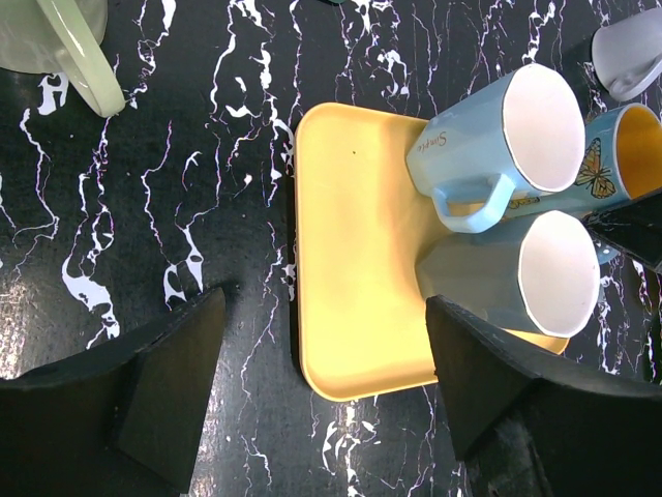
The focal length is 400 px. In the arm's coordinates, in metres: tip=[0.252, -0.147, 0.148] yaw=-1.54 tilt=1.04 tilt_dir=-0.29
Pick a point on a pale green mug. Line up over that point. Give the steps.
Pale green mug: pixel (44, 23)
Where the gripper would land: (232, 297)
Gap right in the picture ≈ -0.106 m
Gap up in the picture ≈ 0.128 m
Picture right, in the arm's axes = (cos(yaw), sin(yaw)) = (cos(-1.54), sin(-1.54)) = (0.031, -1.000)
Picture up, in the arm's axes = (-sin(yaw), cos(yaw)) = (1.000, 0.031)
Move = gap right * picture right + gap up * picture up = -0.106 * (0.031, -1.000) + 0.128 * (1.000, 0.031) = (0.125, 0.110) m
Goal = tip + move = (0.252, -0.147) + (0.125, 0.110) = (0.377, -0.037) m
Distance to move = sqrt(0.125^2 + 0.110^2) = 0.167 m
Lined up already (within 0.02 m)? 0.167 >= 0.02, so no
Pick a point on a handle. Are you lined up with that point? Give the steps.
Handle: pixel (86, 66)
Where the gripper would land: (232, 297)
Gap right in the picture ≈ -0.089 m
Gap up in the picture ≈ 0.111 m
Picture right, in the arm's axes = (cos(yaw), sin(yaw)) = (cos(-1.54), sin(-1.54)) = (0.031, -1.000)
Picture up, in the arm's axes = (-sin(yaw), cos(yaw)) = (1.000, 0.031)
Move = gap right * picture right + gap up * picture up = -0.089 * (0.031, -1.000) + 0.111 * (1.000, 0.031) = (0.108, 0.092) m
Goal = tip + move = (0.252, -0.147) + (0.108, 0.092) = (0.360, -0.055) m
Distance to move = sqrt(0.108^2 + 0.092^2) = 0.142 m
Lined up (within 0.02 m)? 0.142 >= 0.02, so no
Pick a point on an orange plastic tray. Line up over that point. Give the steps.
Orange plastic tray: pixel (366, 225)
Where the gripper would land: (232, 297)
Gap right in the picture ≈ 0.104 m
Gap up in the picture ≈ 0.057 m
Picture right, in the arm's axes = (cos(yaw), sin(yaw)) = (cos(-1.54), sin(-1.54)) = (0.031, -1.000)
Picture up, in the arm's axes = (-sin(yaw), cos(yaw)) = (1.000, 0.031)
Move = gap right * picture right + gap up * picture up = 0.104 * (0.031, -1.000) + 0.057 * (1.000, 0.031) = (0.060, -0.102) m
Goal = tip + move = (0.252, -0.147) + (0.060, -0.102) = (0.312, -0.249) m
Distance to move = sqrt(0.060^2 + (-0.102)^2) = 0.118 m
Lined up already (within 0.02 m)? 0.118 >= 0.02, so no
